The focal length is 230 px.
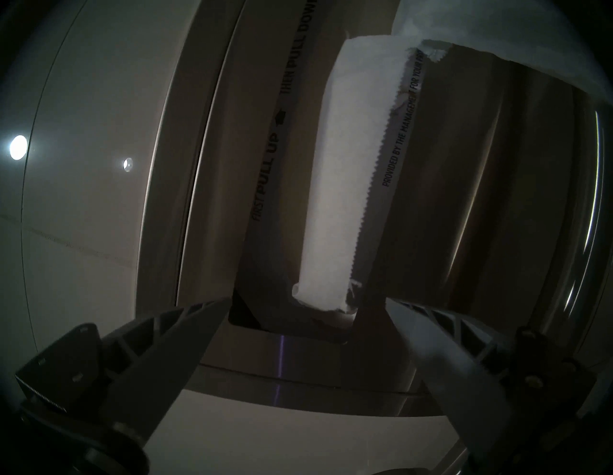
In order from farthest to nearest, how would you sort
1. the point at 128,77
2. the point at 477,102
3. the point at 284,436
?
the point at 284,436
the point at 477,102
the point at 128,77

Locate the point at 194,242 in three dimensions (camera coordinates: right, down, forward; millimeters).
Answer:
(-62, 2, 127)

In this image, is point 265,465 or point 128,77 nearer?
point 128,77

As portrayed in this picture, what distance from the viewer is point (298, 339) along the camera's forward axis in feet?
0.470

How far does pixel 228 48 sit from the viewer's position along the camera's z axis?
109 millimetres

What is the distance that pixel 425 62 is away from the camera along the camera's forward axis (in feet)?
0.408

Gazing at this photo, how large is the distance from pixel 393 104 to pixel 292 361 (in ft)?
0.495

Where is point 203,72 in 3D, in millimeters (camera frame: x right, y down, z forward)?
(-54, -88, 110)

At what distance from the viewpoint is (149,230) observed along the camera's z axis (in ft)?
0.405

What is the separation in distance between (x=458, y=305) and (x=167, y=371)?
0.178m

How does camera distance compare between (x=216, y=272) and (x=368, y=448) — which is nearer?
(x=216, y=272)

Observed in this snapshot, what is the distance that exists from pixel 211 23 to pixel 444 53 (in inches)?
5.07

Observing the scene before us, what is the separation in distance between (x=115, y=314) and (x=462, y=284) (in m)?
0.239

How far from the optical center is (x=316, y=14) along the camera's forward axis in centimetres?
13.9

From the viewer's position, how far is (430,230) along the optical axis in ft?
0.463

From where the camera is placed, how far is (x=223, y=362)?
0.142m

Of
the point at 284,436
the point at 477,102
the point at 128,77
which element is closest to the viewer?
the point at 128,77

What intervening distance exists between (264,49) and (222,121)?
0.148 ft

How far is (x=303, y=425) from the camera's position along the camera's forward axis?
0.165m

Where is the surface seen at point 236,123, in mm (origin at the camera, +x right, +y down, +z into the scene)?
(-36, -60, 117)

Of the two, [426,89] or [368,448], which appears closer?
[426,89]

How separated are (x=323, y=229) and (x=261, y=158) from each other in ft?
0.172

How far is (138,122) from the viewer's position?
11.7cm
